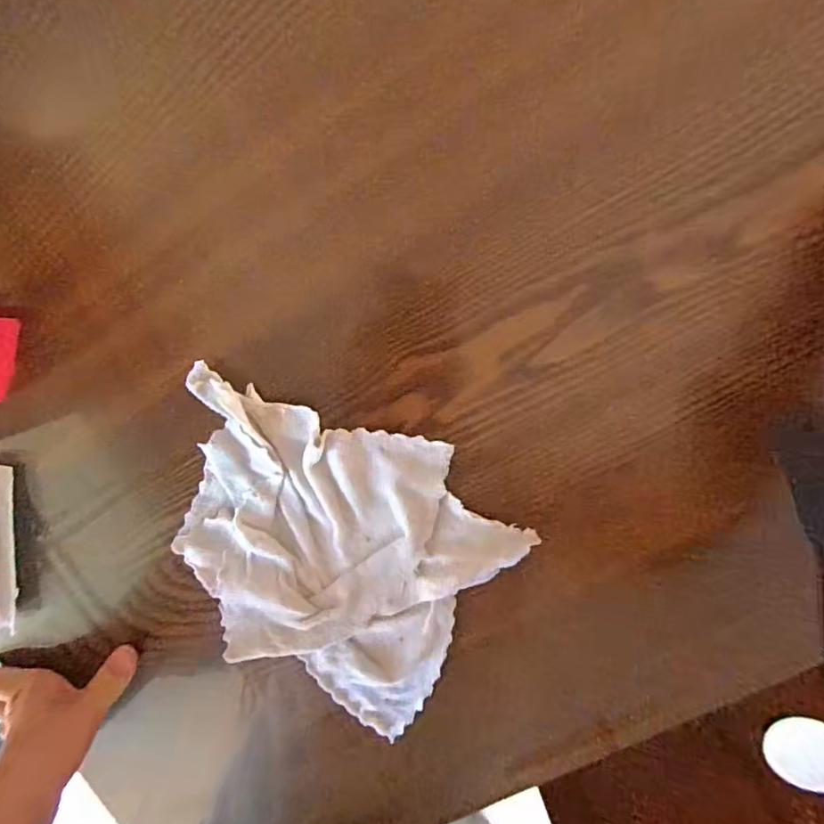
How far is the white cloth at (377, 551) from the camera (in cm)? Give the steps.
Opposite edges: (188, 372), (541, 542)
Actual span ~ 26.6 cm
Apparent span = sqrt((541 - 188)**2 + (542 - 372)**2) = 392 px
Focal length ~ 550 px
Distance from the camera = focal length * actual span / apparent span = 550 * 26.6 / 392 = 37.3 cm
